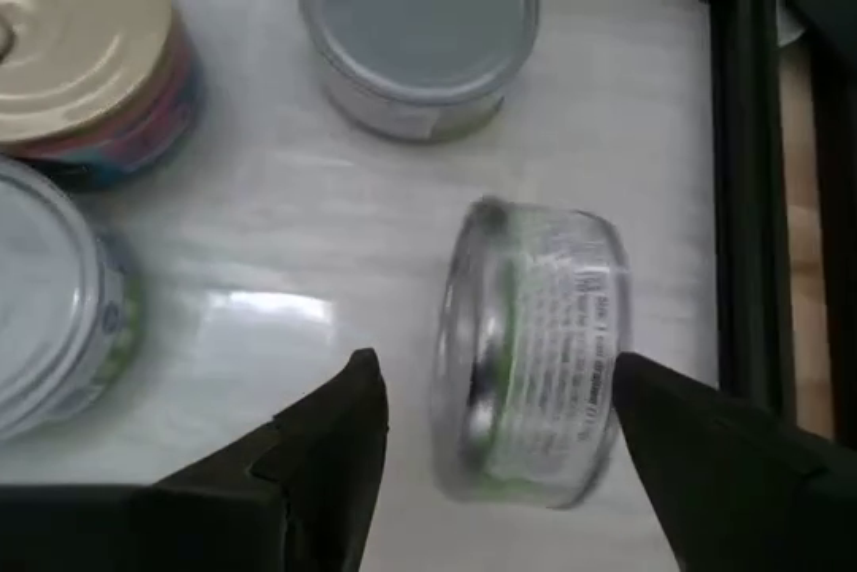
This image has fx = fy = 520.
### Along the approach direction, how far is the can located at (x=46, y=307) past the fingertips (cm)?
3.7 cm

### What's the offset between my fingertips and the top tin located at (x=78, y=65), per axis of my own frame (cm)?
Left 12.0 cm, then up 6.4 cm, then forward 6.2 cm

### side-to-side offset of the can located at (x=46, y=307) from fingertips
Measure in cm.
Left 12.8 cm

